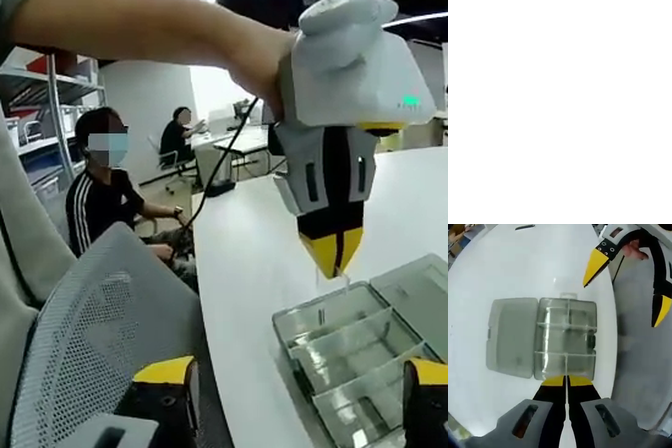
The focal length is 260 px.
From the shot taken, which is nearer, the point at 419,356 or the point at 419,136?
the point at 419,356

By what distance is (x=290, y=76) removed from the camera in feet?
0.425

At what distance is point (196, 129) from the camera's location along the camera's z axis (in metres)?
3.351

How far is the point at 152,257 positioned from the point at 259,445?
0.270 metres

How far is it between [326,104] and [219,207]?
1.935ft

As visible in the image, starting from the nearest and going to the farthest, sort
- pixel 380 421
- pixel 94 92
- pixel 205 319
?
pixel 380 421
pixel 205 319
pixel 94 92

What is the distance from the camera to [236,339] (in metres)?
0.292

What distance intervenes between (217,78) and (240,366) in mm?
4354

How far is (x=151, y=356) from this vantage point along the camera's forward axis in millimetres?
255

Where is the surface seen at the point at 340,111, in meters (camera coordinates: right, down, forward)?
(0.050, -0.053, 0.102)

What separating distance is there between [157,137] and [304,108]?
4.354 metres

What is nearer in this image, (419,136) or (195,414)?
(195,414)

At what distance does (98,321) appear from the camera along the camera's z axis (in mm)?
232

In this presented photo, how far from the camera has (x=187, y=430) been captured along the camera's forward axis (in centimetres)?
6.4

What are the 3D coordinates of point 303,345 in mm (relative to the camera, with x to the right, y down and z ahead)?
(65, 107, 200)

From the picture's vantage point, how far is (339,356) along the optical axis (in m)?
0.226

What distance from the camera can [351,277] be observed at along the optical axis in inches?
12.85

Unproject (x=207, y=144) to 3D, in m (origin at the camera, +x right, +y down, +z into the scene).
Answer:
(-0.168, -0.691, 2.215)

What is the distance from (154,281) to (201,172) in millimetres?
2679

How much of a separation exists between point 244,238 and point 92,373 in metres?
0.380

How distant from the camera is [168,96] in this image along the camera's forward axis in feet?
12.563

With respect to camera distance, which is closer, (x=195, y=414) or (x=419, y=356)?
(x=195, y=414)

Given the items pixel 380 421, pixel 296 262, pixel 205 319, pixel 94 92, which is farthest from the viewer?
pixel 94 92
